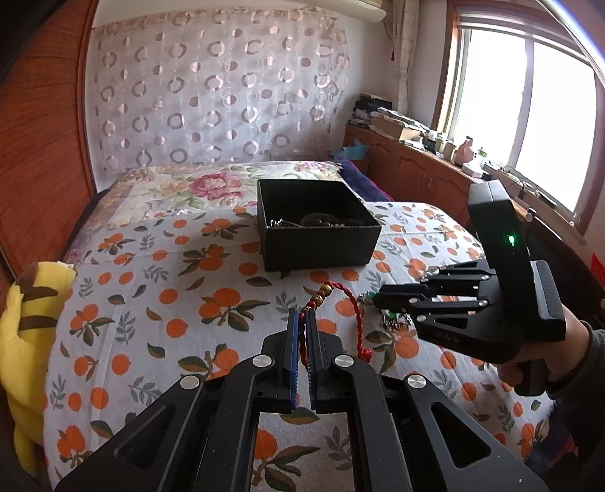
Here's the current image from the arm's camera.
Relative to the camera, the spot at column 369, row 253 sits at a depth of 0.27 m.
The depth of the spot at column 242, row 114 exceeds that of the open black box located at column 317, row 243 by 1.45 m.
The spot at column 470, row 380 is at a depth of 0.16 m.
Relative to the camera, the circle-patterned curtain located at column 211, row 98 sits at a depth of 1.48 m.
The straight-line distance between the circle-patterned curtain located at column 211, row 98 and the open black box located at column 317, row 243 is 1.96 m.
Subtracting the depth of the spot at column 178, row 361 from that of the spot at column 412, row 170 gives 1.33 m.
